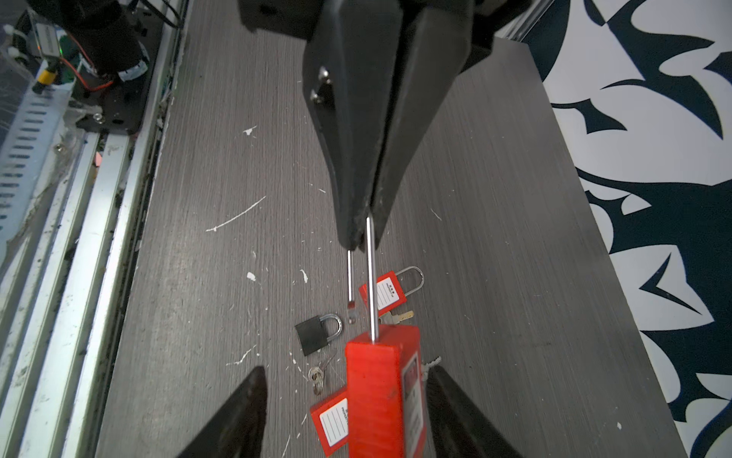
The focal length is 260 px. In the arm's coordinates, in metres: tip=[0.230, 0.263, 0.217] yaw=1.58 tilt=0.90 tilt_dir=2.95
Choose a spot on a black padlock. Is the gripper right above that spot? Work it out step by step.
Black padlock: pixel (313, 336)
Going straight down, the gripper lands at: (346, 377)
Gap right in the image ≈ 0.013 m, after correcting for the viewing angle (in raw pixels, the point is left of the landing spot)
Gap up in the image ≈ 0.022 m
Image right, in the arm's axes = (cos(yaw), sin(yaw)) = (cos(1.58), sin(1.58)) = (-0.009, 1.000)
Image up, in the arm's axes = (-sin(yaw), cos(yaw)) = (-1.000, -0.009)
Move = gap right · image right + gap up · image up = 0.013 · (-0.009, 1.000) + 0.022 · (-1.000, -0.009) = (-0.022, 0.013) m
Target = tip + move = (0.230, 0.263) + (-0.022, 0.013) = (0.208, 0.276) m
Length of the move = √((-0.022)² + 0.013²) = 0.026 m
Lined up (within 0.02 m)? 0.026 ≥ 0.02, so no
